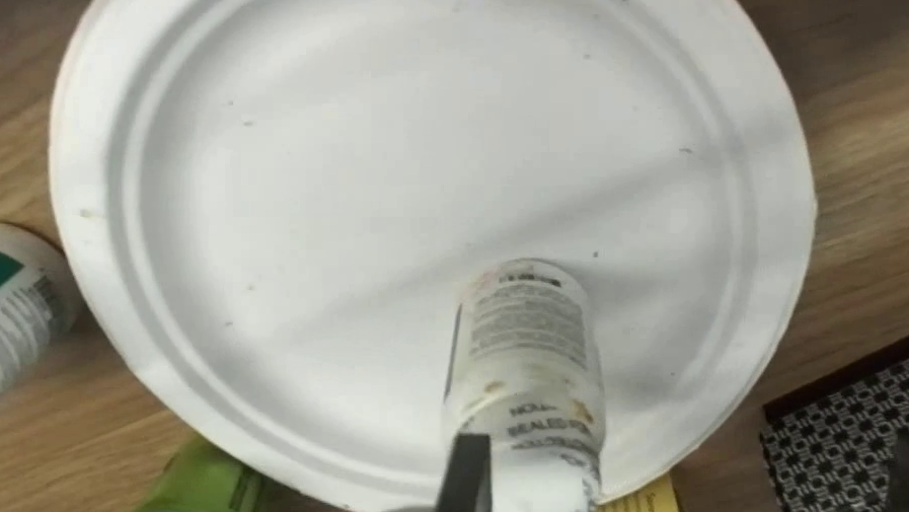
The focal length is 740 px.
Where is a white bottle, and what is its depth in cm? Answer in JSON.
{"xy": [528, 394], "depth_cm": 18.8}
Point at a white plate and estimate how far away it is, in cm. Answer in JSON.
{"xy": [357, 142], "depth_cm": 21.7}
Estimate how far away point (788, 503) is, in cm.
24.2
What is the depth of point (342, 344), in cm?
25.8
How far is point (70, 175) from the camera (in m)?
0.20
